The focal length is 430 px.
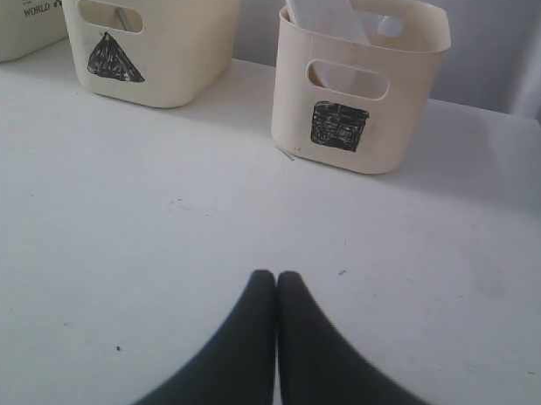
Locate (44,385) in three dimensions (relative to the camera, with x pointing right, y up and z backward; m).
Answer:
(-0.131, -0.106, -0.257)

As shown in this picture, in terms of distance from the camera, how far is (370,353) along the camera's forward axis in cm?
30.1

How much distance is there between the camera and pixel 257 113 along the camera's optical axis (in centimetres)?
55.6

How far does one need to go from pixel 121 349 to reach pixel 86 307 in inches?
1.69

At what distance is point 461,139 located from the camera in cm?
56.6

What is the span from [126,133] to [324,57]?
0.234 metres

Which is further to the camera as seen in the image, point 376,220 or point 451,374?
point 376,220

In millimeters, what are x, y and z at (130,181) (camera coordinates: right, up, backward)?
(-133, 20, -412)

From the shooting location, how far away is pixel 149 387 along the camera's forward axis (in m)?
0.264

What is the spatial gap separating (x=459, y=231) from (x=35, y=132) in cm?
44.3

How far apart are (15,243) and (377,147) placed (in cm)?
33.7

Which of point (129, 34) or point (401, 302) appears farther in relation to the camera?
point (129, 34)

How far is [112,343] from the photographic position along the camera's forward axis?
283 mm

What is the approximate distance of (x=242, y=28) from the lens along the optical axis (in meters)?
0.733

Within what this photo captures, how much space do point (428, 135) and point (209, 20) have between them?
1.031ft

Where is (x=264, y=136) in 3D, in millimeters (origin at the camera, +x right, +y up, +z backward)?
(-7, 79, -510)

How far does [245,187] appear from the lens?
16.84 inches

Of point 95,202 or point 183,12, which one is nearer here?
point 95,202

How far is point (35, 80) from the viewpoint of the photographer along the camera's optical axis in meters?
0.549

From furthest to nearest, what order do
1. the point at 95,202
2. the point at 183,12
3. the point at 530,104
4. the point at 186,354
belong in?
the point at 530,104 → the point at 183,12 → the point at 95,202 → the point at 186,354

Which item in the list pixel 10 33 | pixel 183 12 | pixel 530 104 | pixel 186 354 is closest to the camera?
pixel 186 354

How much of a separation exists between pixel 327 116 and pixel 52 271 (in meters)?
0.280

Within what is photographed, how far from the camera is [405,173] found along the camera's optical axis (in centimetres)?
48.4
